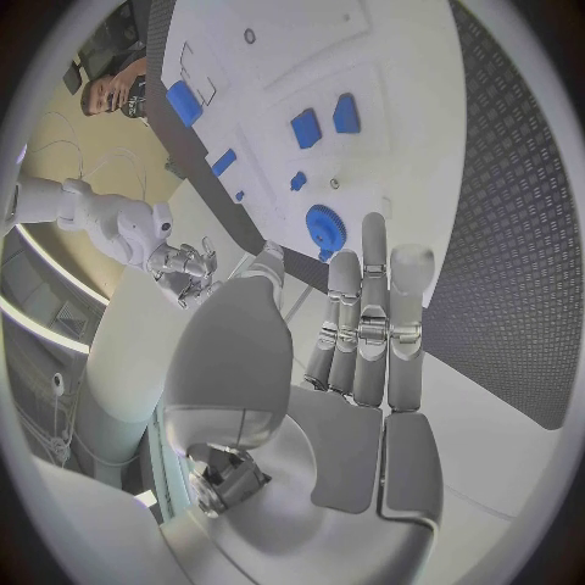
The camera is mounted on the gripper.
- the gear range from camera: 20 cm
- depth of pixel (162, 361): 103 cm
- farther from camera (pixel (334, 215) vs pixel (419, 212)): pixel (334, 215)
